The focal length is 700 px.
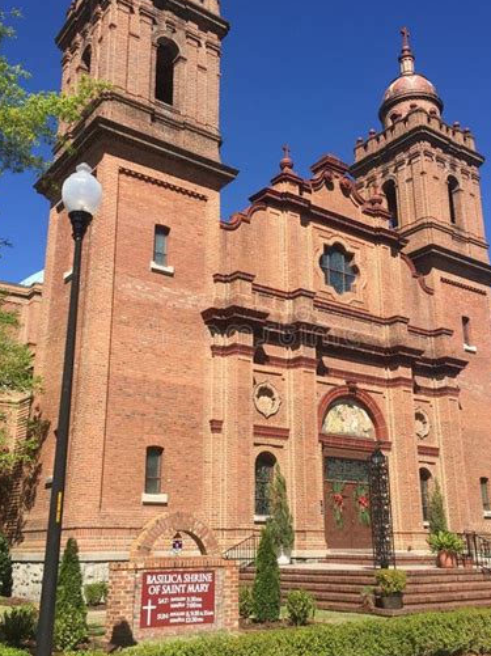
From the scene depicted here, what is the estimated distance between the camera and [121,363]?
72.0 ft

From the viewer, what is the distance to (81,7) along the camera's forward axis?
28645 mm

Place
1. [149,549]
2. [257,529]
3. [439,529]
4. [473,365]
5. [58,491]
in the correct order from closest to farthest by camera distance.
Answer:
[58,491], [149,549], [257,529], [439,529], [473,365]

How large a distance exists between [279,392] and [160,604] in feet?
44.3

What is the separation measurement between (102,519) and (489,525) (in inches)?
745

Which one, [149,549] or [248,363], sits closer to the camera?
[149,549]

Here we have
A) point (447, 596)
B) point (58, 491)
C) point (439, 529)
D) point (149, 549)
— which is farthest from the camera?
point (439, 529)

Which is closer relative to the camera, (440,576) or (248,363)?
(440,576)

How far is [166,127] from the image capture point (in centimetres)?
2613

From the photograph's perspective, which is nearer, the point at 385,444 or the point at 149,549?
the point at 149,549

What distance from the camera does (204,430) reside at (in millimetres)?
23303

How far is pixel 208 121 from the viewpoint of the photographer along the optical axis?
1081 inches

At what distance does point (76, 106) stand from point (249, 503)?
1343 cm

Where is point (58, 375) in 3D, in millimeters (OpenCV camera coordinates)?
(-6321, 1590, 23818)

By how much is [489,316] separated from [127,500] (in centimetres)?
2220

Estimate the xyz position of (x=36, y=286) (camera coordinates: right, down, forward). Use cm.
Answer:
(-997, -200, 3357)

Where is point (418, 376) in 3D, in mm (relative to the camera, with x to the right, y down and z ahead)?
(7684, 2152, 31124)

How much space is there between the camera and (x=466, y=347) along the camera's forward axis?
33609mm

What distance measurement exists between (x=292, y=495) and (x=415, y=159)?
1962 centimetres

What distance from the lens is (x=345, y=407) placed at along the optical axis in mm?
27697

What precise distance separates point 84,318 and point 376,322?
43.1ft

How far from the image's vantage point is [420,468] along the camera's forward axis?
30.0m

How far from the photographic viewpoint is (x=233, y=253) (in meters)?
26.4
